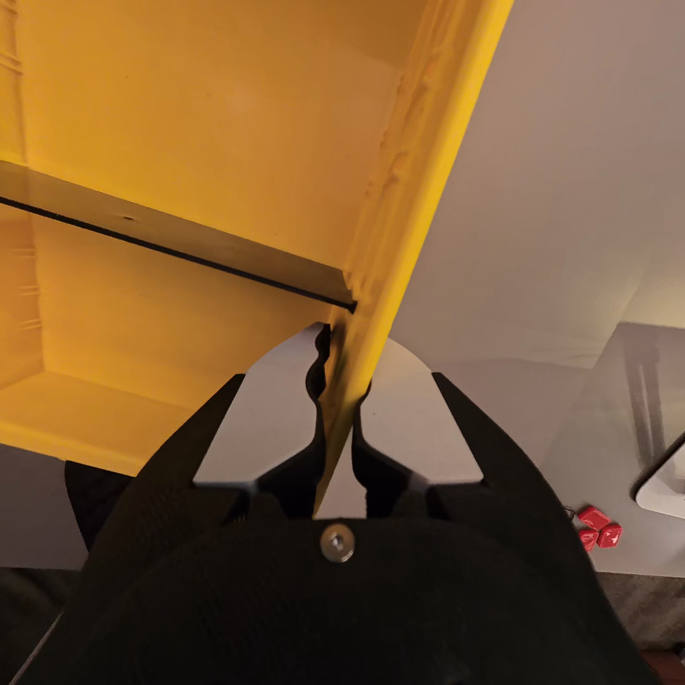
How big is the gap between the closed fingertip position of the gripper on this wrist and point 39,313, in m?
0.20

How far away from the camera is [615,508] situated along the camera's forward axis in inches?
13.49

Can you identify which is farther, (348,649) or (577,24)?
(577,24)

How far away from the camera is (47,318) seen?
0.19 meters

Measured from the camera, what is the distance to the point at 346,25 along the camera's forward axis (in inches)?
5.24

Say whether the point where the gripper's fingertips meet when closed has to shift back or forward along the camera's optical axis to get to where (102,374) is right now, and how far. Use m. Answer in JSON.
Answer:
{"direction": "forward", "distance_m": 0.061}

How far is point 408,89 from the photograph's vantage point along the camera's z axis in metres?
0.12

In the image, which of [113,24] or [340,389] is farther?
[113,24]

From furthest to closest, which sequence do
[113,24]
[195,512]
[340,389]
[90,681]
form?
1. [113,24]
2. [340,389]
3. [195,512]
4. [90,681]

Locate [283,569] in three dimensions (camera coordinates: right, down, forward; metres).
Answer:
(-0.010, 0.037, 0.047)

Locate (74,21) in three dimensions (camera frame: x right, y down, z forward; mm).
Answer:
(-131, -156, 140)

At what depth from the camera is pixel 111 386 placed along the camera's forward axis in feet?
0.69

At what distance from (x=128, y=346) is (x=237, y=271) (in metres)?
0.14

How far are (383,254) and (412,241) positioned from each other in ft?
0.05

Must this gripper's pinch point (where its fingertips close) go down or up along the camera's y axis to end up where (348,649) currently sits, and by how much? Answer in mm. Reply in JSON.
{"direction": "down", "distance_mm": 49}

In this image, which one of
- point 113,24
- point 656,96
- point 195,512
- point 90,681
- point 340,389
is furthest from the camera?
point 656,96

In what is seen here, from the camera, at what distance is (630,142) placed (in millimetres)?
171

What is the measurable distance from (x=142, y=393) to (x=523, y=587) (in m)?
0.24

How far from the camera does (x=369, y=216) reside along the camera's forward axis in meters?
0.13

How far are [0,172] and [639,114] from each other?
34.3 cm

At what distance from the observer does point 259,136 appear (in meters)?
0.15

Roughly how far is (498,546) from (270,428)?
5.5 cm

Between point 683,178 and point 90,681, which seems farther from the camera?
point 683,178

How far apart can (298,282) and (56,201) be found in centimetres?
11.7

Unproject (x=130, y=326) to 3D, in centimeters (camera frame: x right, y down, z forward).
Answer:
(-14.2, -1.1, 19.3)

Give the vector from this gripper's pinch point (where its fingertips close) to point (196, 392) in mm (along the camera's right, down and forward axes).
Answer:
(-105, 43, 64)

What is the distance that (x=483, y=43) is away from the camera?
0.07 metres
